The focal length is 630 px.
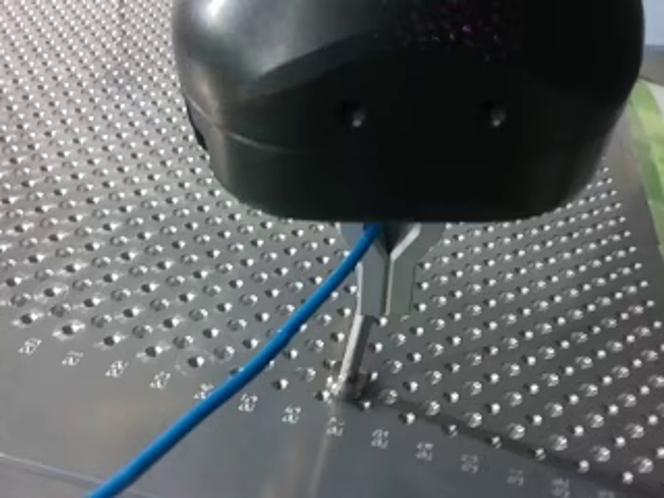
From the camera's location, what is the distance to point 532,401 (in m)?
0.30

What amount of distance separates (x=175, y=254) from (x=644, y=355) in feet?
0.87

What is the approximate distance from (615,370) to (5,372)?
29.9cm

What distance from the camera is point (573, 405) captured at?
30.8 centimetres

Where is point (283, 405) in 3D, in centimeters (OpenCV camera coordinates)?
(-2.2, 6.9, 27.7)

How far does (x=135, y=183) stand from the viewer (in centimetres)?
39.9

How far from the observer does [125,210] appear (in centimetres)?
37.7

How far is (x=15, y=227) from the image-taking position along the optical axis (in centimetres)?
34.6

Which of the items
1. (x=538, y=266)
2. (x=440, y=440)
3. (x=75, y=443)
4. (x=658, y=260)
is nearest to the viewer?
(x=75, y=443)

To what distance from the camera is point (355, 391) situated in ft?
0.94

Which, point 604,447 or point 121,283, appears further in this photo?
point 121,283

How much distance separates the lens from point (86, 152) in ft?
1.38

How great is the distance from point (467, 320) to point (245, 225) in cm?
14.3

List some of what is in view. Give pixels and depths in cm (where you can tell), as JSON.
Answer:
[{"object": "thin plain post", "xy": [353, 364], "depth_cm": 28.1}, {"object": "blue cable", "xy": [235, 378]}]

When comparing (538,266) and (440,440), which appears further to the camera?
(538,266)

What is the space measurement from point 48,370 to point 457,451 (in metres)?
0.18

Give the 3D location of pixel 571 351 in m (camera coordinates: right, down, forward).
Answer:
(0.130, 0.056, 0.340)

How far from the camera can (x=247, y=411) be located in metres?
0.27
